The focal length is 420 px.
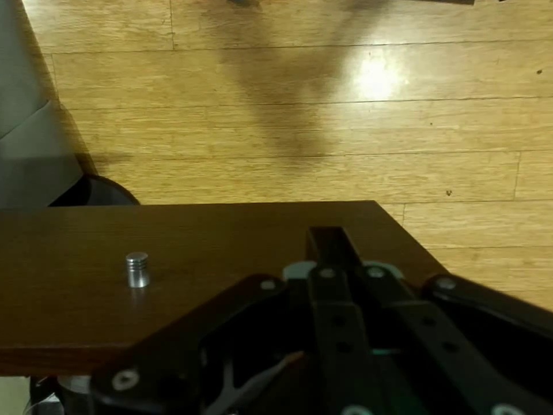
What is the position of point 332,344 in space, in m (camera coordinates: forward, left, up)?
(0.090, -0.012, -0.029)

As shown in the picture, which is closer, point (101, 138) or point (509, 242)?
point (101, 138)

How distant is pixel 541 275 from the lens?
1.295 meters

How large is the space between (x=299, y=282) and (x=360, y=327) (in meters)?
0.037

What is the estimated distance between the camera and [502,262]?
127.7 centimetres

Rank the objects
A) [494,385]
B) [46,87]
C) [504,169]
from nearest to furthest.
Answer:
[494,385], [46,87], [504,169]

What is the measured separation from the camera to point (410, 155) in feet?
3.837

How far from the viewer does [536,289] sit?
130.8 cm

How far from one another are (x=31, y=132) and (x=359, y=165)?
840 millimetres

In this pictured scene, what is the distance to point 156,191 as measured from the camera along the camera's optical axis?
3.756 ft

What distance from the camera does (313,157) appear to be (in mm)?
1150

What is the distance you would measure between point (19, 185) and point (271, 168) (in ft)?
2.050

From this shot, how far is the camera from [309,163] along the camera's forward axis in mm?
1155

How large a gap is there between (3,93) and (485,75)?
119.9cm

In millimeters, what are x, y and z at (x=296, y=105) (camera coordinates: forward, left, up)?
(1109, -52, 265)

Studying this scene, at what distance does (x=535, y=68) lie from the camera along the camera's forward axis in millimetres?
1129

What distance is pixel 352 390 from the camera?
0.075 m

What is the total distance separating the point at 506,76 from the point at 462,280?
1.195 metres

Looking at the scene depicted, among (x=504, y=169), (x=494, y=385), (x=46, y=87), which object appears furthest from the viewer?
(x=504, y=169)

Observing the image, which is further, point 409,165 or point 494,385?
point 409,165

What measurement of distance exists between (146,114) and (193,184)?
221 mm

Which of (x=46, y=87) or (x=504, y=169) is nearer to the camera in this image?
(x=46, y=87)

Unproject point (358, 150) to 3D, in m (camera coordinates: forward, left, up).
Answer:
(1.155, -0.218, 0.152)
